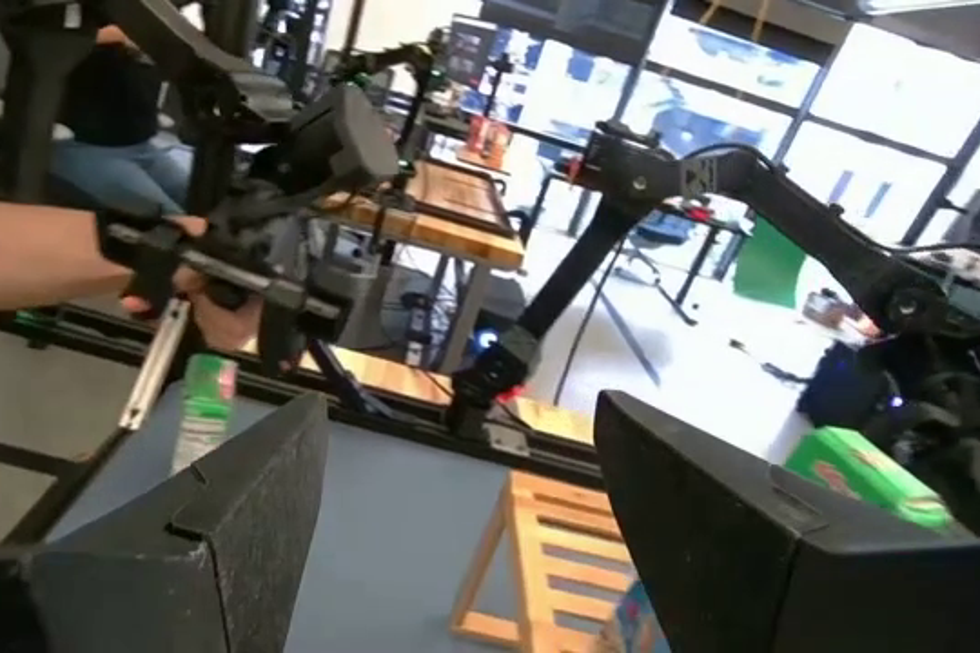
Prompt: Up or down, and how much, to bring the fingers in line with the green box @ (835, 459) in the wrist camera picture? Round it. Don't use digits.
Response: down fifteen centimetres

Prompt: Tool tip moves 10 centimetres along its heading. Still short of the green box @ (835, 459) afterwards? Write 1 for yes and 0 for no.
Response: 1

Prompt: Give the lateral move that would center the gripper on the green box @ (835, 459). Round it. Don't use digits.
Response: right twenty-five centimetres

